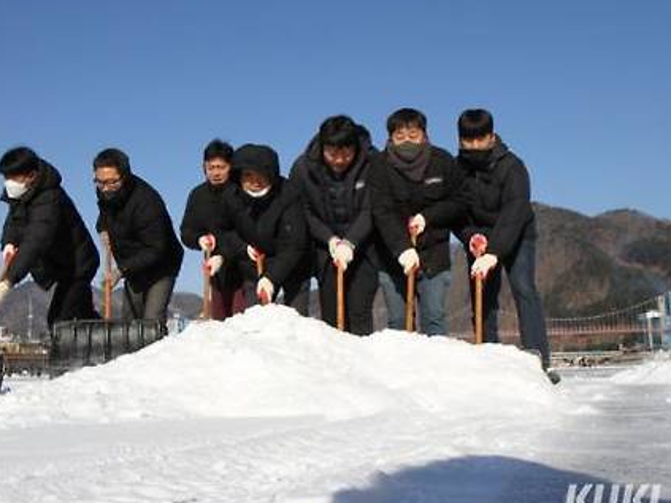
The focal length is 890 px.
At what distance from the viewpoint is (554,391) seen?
5067 mm

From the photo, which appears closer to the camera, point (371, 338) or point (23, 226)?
point (371, 338)

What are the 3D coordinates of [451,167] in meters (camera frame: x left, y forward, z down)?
(-0.84, 6.54, -0.61)

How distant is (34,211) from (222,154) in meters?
1.50

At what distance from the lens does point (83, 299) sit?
272 inches

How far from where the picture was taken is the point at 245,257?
691cm

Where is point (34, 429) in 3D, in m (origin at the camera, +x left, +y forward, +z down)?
(1.11, 3.24, 0.66)

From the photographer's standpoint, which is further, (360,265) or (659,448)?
(360,265)

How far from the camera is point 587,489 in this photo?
210cm

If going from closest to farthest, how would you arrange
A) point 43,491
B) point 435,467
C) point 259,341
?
1. point 43,491
2. point 435,467
3. point 259,341

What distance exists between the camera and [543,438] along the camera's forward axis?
308 cm

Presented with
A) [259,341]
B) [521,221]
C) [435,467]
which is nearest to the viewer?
[435,467]

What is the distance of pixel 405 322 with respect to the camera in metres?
6.57

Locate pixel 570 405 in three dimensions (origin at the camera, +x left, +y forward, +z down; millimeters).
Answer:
(-1221, 4731, 801)

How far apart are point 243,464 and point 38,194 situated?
4459 millimetres

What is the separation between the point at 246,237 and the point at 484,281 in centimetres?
178

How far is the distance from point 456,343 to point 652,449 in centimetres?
247

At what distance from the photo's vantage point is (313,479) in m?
2.10

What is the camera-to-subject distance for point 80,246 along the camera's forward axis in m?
6.68

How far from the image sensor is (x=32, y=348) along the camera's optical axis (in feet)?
165

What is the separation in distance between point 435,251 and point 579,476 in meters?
4.29

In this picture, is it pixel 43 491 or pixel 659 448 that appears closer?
pixel 43 491

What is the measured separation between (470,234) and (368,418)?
3.10 m
